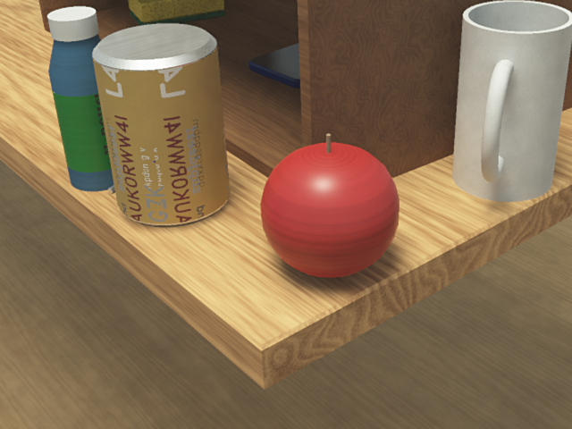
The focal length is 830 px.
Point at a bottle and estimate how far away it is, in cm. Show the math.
Position in the image: (79, 97)
Edge pixels: (70, 7), (87, 190)
Apparent size = sqrt((87 - 70)^2 + (190 - 7)^2) = 184 px
Actual size: about 12.1 cm
Depth = focal length * actual size / apparent size = 830 * 12.1 / 184 = 54.6 cm
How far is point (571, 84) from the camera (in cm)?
63.7
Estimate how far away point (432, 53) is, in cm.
53.6
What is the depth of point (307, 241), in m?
0.428
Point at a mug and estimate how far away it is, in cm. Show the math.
Position in the image: (525, 99)
Edge pixels: (458, 97), (562, 104)
Apparent size = sqrt((562 - 458)^2 + (104 - 97)^2) = 104 px
Actual size: about 6.3 cm
Depth = focal length * actual size / apparent size = 830 * 6.3 / 104 = 50.3 cm
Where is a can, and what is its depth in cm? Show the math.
Position in the image: (164, 122)
Edge pixels: (151, 24), (176, 226)
Apparent size = sqrt((176 - 151)^2 + (226 - 24)^2) = 204 px
Actual size: about 12.6 cm
Depth = focal length * actual size / apparent size = 830 * 12.6 / 204 = 51.3 cm
